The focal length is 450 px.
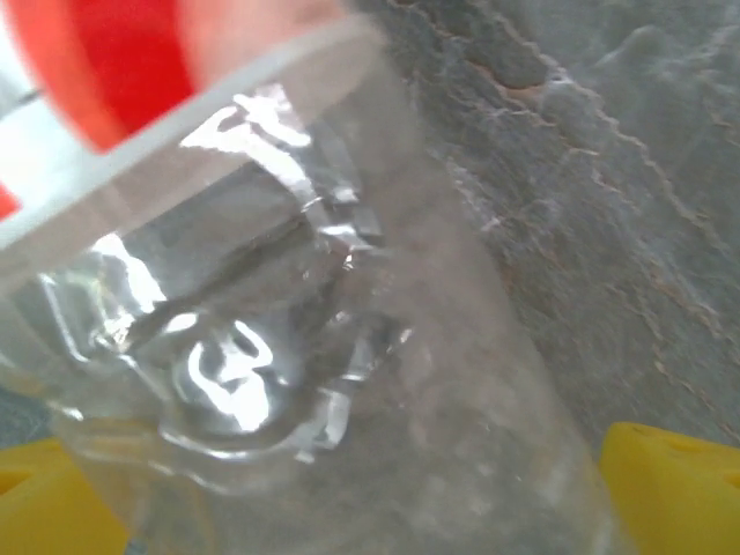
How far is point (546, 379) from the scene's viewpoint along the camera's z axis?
11.4cm

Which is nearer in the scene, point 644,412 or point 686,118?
point 686,118

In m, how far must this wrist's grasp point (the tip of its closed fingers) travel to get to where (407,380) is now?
0.019

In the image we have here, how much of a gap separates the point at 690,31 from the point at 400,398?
0.102 meters

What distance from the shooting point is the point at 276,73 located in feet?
0.288

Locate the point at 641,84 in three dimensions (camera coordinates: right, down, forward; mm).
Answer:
(57, -41, 96)

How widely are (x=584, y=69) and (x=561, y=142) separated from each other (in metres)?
0.015

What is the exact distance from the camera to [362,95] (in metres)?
0.093

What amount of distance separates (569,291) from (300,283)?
6.4 centimetres

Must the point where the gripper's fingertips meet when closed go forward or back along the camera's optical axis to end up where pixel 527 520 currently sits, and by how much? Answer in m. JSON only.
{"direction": "forward", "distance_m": 0.030}

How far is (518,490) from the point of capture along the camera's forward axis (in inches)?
4.76

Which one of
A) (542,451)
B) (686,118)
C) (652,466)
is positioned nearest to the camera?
(652,466)

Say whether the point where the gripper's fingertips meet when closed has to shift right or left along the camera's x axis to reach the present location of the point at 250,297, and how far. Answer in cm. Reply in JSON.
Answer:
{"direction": "left", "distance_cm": 2.6}

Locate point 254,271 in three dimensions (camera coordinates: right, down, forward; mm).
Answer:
(-25, -1, 94)

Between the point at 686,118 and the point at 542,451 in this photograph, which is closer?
the point at 686,118

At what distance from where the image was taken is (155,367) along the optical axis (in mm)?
92

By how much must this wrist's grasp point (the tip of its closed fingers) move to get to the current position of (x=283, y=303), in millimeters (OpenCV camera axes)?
(-20, -29, 3)

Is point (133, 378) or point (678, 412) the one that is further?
point (678, 412)

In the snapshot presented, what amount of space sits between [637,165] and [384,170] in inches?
2.26

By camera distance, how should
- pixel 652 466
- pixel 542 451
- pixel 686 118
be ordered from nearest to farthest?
pixel 652 466
pixel 686 118
pixel 542 451

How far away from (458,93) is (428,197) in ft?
0.073

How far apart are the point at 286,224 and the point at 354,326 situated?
27 millimetres

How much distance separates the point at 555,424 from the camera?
4.63 inches

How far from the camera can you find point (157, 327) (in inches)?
3.62

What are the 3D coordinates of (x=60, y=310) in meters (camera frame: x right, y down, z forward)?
(-0.063, 0.007, 0.090)

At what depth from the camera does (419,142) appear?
3.79 inches

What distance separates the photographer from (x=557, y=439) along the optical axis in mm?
119
